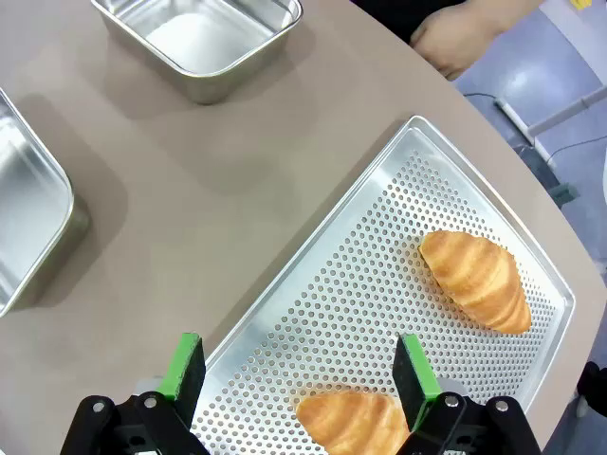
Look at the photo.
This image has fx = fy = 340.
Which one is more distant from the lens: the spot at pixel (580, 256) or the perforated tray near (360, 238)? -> the spot at pixel (580, 256)
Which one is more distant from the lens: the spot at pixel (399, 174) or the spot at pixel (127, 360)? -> the spot at pixel (399, 174)
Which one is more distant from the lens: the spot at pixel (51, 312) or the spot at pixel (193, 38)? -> the spot at pixel (193, 38)
